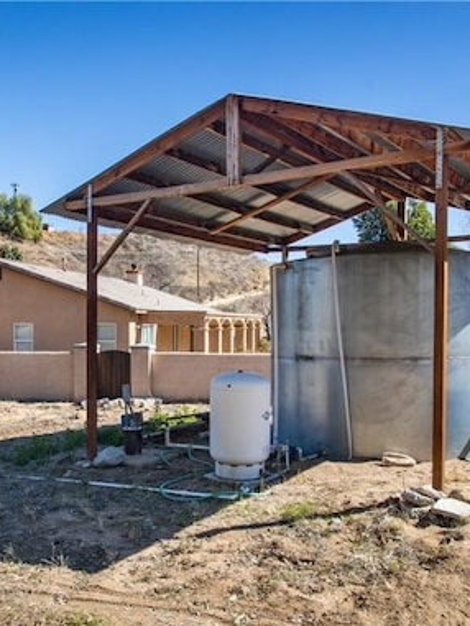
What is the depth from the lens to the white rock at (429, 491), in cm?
596.5
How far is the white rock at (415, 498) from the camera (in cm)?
586.7
